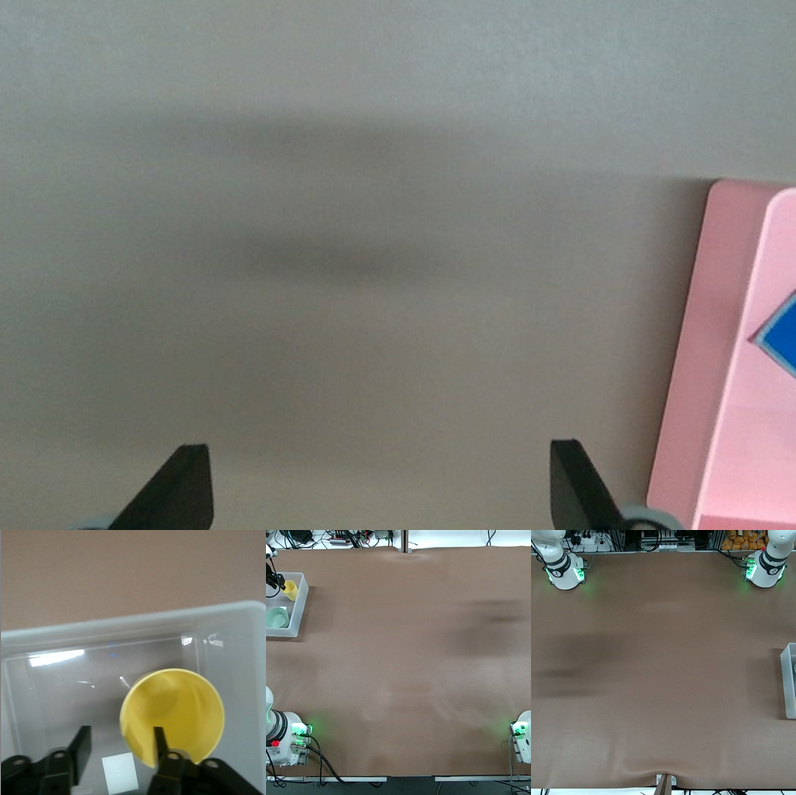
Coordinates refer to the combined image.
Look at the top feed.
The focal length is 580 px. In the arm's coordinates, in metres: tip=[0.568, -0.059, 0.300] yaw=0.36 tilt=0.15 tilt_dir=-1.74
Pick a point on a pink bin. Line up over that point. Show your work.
Pink bin: at (746, 372)
Spot straight below the gripper: (432, 222)
Offset right in the picture ≈ 0.262 m
Offset up in the picture ≈ -0.128 m
Picture right, in the arm's axes = (cos(yaw), sin(yaw)) = (cos(0.36), sin(0.36)) = (0.936, 0.352)
Picture up, in the arm's axes = (-sin(yaw), cos(yaw)) = (-0.352, 0.936)
Move = offset right * picture right + offset up * picture up = 0.262 * (0.936, 0.352) + (-0.128) * (-0.352, 0.936) = (0.290, -0.028) m
Target = tip + move = (0.568, -0.059) + (0.290, -0.028) = (0.858, -0.087) m
Distance to move = sqrt(0.290^2 + (-0.028)^2) = 0.291 m
Lined up already (within 0.02 m)? 0.291 >= 0.02, so no
